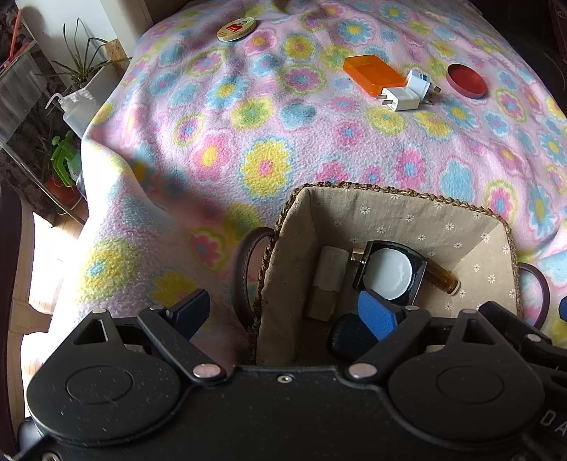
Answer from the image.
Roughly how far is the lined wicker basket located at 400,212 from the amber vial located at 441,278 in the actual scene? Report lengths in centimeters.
9.8 cm
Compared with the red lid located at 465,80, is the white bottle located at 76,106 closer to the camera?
no
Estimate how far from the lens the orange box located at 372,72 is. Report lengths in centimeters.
29.4 cm
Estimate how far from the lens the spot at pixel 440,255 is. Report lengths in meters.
0.262 m
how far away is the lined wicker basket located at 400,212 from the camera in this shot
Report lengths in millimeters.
236 mm
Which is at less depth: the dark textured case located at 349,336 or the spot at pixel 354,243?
the dark textured case located at 349,336
